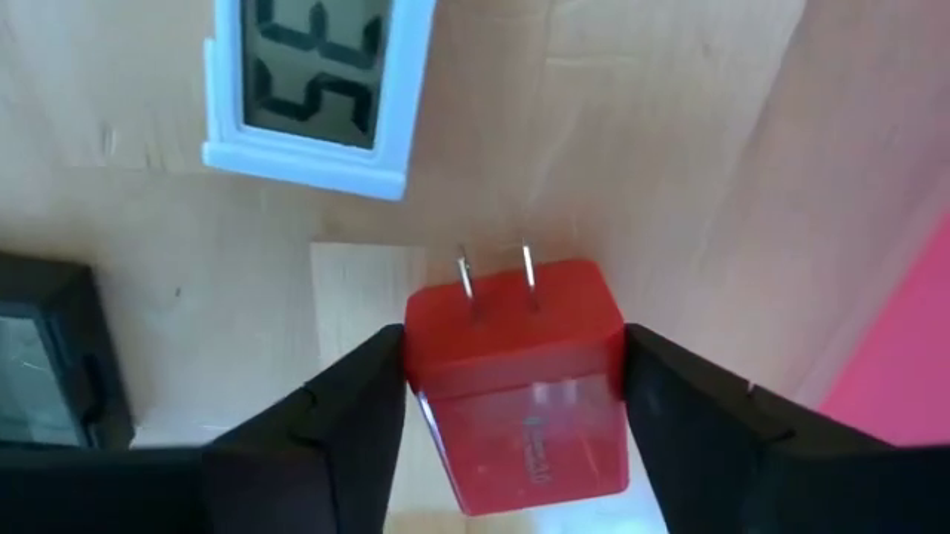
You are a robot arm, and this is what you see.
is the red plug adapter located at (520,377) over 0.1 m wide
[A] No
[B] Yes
A
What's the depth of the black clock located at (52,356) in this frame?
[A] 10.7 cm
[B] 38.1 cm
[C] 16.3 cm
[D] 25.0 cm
A
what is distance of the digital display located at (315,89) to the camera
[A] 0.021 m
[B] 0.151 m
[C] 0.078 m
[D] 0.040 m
C
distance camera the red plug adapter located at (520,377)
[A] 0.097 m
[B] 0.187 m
A
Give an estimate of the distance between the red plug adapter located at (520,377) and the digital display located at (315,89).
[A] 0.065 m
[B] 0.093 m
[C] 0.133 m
A
